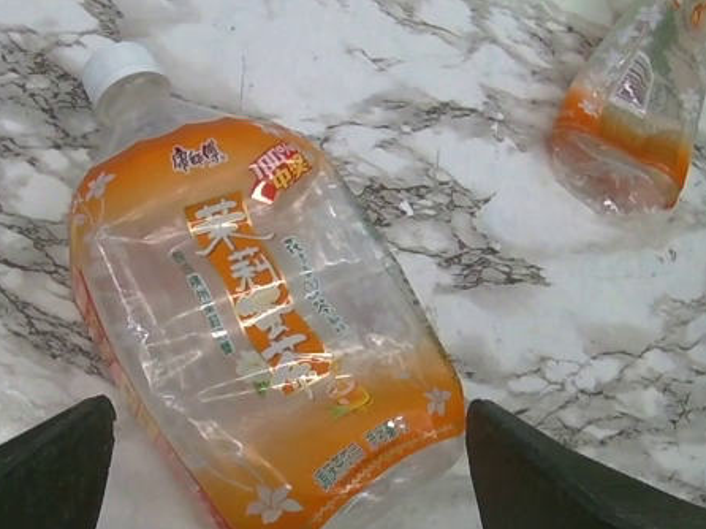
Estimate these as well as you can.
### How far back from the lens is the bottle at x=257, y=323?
Around 0.206 m.

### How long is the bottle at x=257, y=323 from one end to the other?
It's 0.199 m long.

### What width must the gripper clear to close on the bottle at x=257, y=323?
The bottle at x=257, y=323: about 0.108 m.

